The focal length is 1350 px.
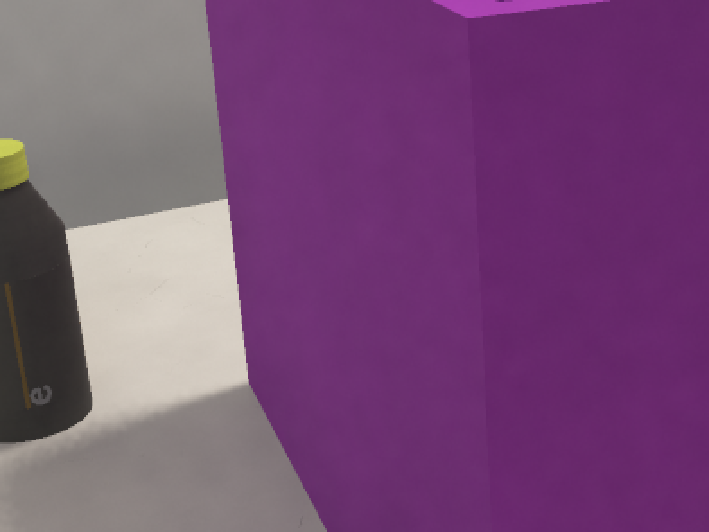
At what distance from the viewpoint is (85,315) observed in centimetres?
69.9

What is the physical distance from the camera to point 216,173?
3.177 feet

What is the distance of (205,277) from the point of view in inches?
28.89

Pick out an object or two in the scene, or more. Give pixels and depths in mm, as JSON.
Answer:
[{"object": "bottle", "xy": [9, 299], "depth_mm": 558}]

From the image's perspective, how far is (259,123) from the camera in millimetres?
486
